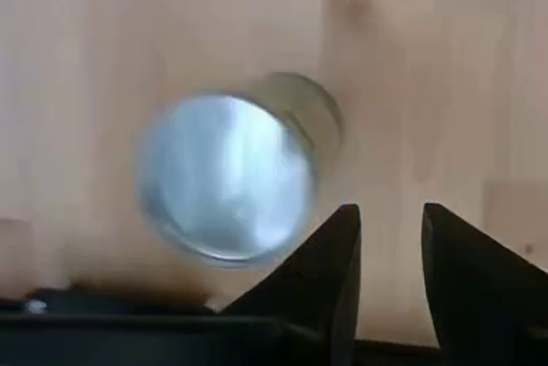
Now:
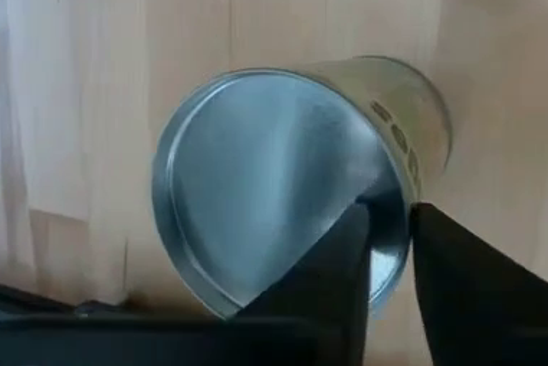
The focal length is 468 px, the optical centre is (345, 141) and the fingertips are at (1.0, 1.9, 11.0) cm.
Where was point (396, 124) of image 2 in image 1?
[302, 126]
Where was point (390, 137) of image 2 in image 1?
[303, 140]
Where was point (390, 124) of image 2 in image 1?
[299, 127]
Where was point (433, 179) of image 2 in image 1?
[331, 165]
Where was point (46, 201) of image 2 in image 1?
out of view
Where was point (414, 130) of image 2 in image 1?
[315, 128]
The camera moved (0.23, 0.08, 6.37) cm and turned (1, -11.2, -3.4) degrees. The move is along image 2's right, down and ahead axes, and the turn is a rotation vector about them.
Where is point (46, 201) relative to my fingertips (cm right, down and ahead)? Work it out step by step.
In image 1: out of view, so can't triangulate
Estimated depth ~ 26.4 cm
Right of the camera ~ -17.1 cm
Down from the camera ~ 3.4 cm
From the fingertips = (right, down, depth) - fingertips = (-17.1, 3.4, 26.4) - (1.0, 1.9, 11.0) = (-18.1, 1.5, 15.4) cm
If I closed now, would that point be between the fingertips? no
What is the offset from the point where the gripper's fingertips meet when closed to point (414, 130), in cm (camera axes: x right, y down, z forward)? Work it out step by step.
In image 1: (315, 128)
Lens distortion: small
Without the rotation = (315, 128) rotated by (-1, 11.2, 3.4) degrees = (407, 137)
Shift in x = 407 - 414 = -7 px, too small to triangulate
Estimated depth ~ 13.2 cm
Right of the camera = (x - centre x) * depth / focal length = (414 - 345) * 13.2 / 468 = 1.9 cm
Down from the camera = (y - centre y) * depth / focal length = (130 - 141) * 13.2 / 468 = -0.3 cm
From the fingertips = (right, down, depth) - fingertips = (1.9, -0.3, 13.2) - (1.0, 1.9, 11.0) = (0.9, -2.2, 2.2) cm
If I closed now, would that point be between the fingertips? no
